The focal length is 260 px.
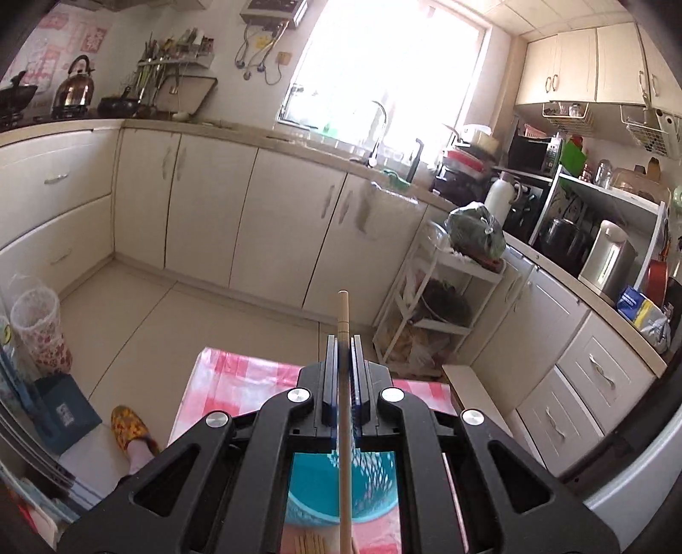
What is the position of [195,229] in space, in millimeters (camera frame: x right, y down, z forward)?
(-650, -218, 1052)

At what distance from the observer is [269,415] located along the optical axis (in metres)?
0.067

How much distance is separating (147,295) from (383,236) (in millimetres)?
1132

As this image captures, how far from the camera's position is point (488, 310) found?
40.16 inches

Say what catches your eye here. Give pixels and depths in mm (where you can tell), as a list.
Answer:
- white shelf trolley (443,298): 1127 mm
- blue cut-out basket (315,485)
- pale wooden chopstick (344,311): 140 mm
- yellow slipper (128,426)

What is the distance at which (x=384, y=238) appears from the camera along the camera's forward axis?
101.8cm

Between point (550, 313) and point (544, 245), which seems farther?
point (544, 245)

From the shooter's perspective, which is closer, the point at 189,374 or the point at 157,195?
the point at 189,374

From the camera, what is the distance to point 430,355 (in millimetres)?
1079

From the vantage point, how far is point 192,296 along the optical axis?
45.67 inches

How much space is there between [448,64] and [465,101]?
29.7cm

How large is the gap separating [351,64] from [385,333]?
156.6cm

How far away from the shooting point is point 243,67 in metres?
1.122

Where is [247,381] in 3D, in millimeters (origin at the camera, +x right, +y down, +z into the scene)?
(-156, 177, 403)

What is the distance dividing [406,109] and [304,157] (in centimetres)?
90.4

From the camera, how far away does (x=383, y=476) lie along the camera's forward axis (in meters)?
0.210

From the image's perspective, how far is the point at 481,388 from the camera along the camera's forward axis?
83.7cm

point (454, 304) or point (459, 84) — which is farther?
point (459, 84)
